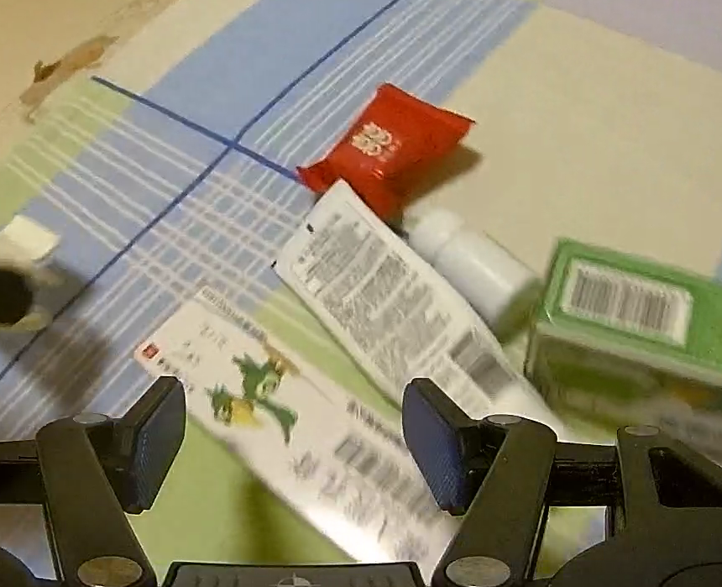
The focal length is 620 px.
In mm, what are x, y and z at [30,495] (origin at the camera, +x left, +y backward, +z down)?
(48, -82, 31)

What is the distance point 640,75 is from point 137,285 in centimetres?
26.4

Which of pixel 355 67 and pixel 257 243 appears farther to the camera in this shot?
pixel 355 67

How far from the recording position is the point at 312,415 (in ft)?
0.627

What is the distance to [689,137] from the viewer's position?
261 mm

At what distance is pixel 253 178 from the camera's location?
28.2 centimetres

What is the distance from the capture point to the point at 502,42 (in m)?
0.309

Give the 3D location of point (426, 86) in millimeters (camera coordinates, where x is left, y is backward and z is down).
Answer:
(-34, -297, -101)

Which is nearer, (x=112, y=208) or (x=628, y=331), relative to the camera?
(x=628, y=331)

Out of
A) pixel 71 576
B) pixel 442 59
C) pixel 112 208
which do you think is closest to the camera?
pixel 71 576

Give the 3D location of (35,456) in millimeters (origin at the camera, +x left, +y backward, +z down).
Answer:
(47, -81, 25)

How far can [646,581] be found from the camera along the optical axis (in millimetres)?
57

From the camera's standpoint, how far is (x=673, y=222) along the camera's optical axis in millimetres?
240

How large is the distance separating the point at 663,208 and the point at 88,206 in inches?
10.47

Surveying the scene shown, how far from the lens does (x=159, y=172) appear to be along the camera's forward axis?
0.292 m

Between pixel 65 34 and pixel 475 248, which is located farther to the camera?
pixel 65 34

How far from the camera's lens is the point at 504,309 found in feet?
0.693

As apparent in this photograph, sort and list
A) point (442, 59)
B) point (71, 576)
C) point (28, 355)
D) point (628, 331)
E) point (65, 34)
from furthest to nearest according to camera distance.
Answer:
point (65, 34), point (442, 59), point (28, 355), point (628, 331), point (71, 576)

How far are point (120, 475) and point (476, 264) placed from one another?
0.152 metres

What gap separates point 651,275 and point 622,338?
0.022m

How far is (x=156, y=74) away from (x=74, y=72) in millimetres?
615

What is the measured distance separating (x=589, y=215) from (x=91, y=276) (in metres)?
0.217

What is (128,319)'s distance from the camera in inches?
9.84
